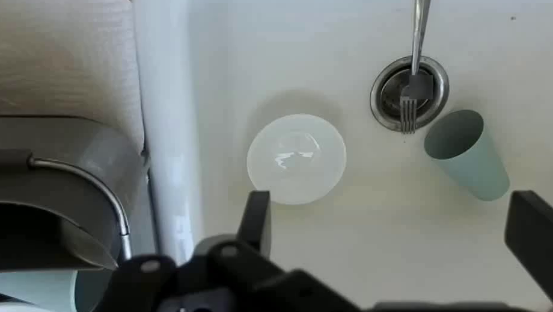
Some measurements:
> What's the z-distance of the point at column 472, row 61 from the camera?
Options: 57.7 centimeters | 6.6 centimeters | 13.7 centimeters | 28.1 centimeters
57.7 centimeters
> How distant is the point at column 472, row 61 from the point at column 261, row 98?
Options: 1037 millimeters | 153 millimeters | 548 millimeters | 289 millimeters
289 millimeters
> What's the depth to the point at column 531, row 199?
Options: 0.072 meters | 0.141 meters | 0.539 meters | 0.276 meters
0.141 meters
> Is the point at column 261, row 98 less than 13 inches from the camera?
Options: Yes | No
No
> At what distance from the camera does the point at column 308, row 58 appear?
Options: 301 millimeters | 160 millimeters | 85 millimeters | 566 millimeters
566 millimeters
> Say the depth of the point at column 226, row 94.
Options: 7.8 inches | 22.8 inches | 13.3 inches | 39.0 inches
22.8 inches
